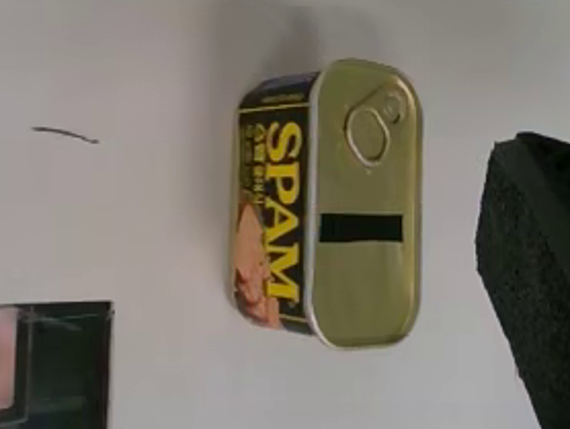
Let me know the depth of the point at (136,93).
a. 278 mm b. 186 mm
a. 278 mm

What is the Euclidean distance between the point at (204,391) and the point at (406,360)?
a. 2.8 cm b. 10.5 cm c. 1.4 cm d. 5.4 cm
b. 10.5 cm

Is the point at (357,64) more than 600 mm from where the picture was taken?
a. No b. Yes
a. No

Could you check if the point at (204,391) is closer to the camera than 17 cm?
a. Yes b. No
b. No

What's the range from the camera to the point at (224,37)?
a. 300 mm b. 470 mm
a. 300 mm

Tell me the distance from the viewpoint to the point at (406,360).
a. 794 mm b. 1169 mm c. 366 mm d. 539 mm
c. 366 mm

